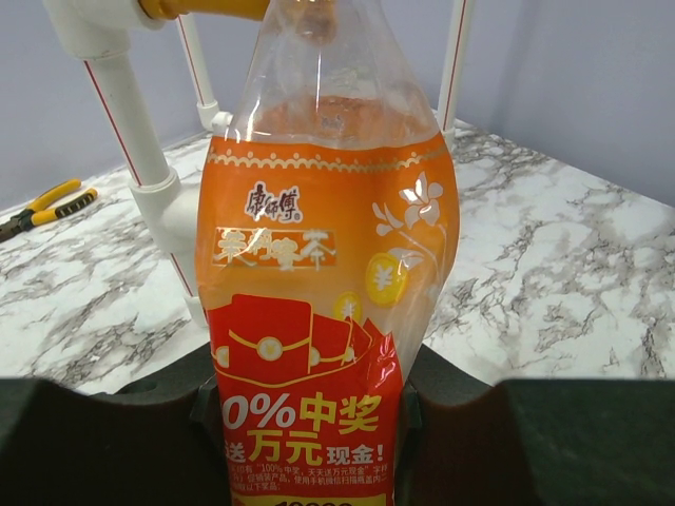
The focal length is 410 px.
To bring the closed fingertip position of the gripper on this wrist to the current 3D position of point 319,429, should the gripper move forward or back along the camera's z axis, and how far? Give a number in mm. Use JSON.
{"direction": "back", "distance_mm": 74}

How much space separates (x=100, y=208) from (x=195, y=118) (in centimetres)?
22.5

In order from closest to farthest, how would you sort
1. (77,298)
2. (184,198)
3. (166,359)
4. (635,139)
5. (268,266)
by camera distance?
(268,266), (184,198), (166,359), (77,298), (635,139)

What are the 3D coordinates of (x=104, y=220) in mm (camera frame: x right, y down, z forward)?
(-309, -49, 537)

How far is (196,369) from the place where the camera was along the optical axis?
0.09 meters

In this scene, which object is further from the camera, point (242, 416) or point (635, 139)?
point (635, 139)

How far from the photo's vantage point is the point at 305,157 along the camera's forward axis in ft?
0.25

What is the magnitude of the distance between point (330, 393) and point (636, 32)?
0.66 metres

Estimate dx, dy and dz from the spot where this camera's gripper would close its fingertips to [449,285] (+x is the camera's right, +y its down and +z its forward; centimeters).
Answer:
(12.6, 1.1, 30.3)

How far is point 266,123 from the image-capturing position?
0.257 feet

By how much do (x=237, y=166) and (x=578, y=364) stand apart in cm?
40.7

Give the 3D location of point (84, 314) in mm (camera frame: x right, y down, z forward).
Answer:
(-268, 59, 428)

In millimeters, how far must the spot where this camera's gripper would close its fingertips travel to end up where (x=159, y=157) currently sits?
196

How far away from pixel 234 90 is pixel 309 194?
722 mm

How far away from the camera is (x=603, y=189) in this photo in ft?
1.89

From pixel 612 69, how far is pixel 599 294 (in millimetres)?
330

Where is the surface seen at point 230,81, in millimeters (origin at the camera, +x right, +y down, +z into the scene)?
(-189, -301, 700)

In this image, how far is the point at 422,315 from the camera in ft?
0.27

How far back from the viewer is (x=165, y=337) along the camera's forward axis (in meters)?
0.41

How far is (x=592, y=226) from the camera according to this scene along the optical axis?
1.703 feet

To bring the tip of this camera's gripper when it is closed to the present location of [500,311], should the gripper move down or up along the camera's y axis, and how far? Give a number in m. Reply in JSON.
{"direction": "down", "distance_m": 0.036}

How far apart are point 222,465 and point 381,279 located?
0.158 feet

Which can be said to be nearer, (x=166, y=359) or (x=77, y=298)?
(x=166, y=359)

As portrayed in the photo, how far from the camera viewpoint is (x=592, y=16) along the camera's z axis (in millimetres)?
541

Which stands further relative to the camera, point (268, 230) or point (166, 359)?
point (166, 359)

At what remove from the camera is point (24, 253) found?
494mm

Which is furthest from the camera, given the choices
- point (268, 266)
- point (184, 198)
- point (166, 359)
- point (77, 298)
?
point (77, 298)
